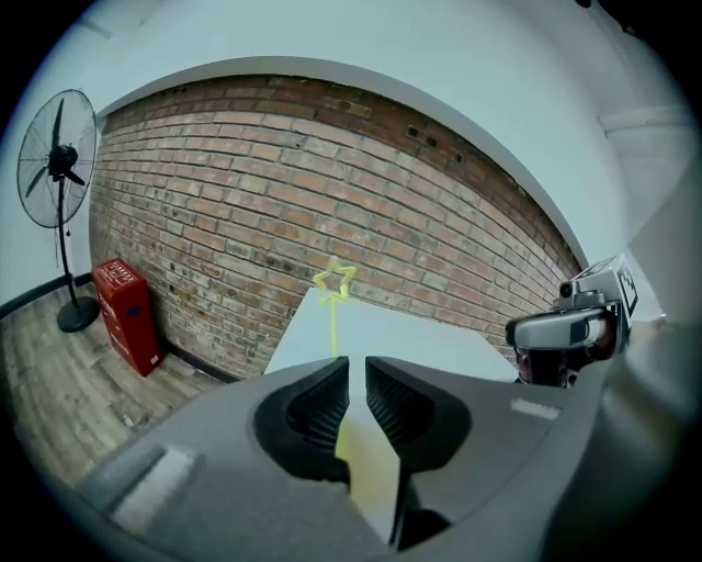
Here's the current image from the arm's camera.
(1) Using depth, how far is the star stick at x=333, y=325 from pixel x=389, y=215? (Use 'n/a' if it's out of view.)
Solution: 38.3 centimeters
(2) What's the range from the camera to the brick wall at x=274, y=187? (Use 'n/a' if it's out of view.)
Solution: 47.1 centimeters
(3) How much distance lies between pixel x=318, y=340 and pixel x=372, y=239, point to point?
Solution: 35.9 centimeters
